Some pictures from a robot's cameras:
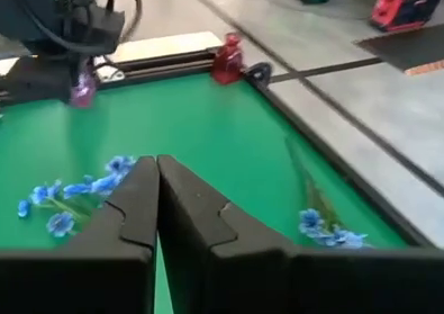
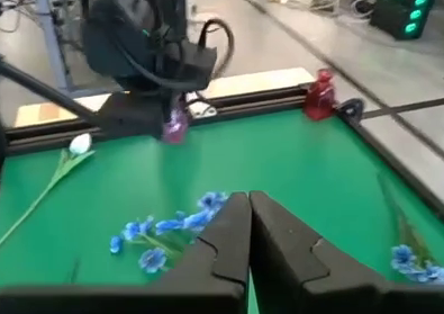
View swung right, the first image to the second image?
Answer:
no
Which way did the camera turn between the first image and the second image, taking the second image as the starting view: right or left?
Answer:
right
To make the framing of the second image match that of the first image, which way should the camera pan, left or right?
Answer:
right
